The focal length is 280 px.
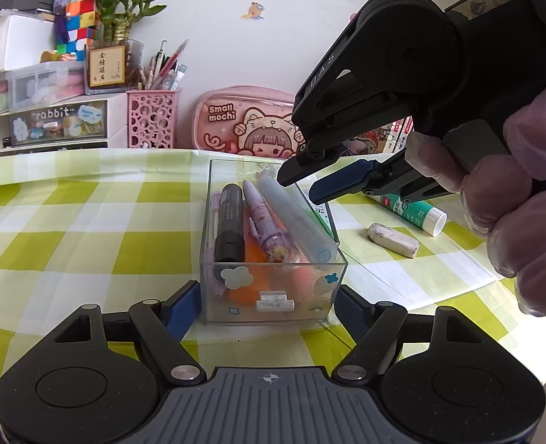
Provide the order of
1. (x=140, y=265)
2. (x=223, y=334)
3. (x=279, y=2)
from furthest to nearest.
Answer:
(x=279, y=2) > (x=140, y=265) > (x=223, y=334)

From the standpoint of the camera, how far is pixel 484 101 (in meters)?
0.076

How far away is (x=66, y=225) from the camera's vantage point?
7.91 inches

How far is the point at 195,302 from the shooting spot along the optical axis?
0.410 feet

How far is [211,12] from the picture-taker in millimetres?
354

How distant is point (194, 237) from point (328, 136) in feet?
0.456

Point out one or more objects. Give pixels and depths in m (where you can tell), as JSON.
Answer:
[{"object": "pale blue highlighter", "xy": [297, 226]}, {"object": "clear plastic box", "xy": [208, 211]}, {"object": "black marker", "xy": [230, 226], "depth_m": 0.183}, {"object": "purple pen", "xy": [267, 226]}]

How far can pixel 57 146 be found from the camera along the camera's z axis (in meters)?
0.257

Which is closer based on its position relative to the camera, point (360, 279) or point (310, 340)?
point (310, 340)

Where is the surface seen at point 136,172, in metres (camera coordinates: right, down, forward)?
(-0.161, -0.059, 0.302)

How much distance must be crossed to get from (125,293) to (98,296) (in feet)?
0.061

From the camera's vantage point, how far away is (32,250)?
0.163 metres

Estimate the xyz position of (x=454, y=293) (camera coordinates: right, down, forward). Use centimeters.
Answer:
(15.0, 5.8, 19.4)

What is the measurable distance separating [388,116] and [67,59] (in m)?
0.382

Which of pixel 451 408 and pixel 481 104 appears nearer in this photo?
pixel 451 408

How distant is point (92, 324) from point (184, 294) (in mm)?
47

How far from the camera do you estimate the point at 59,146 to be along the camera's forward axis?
0.846 feet

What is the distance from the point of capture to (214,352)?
129 millimetres
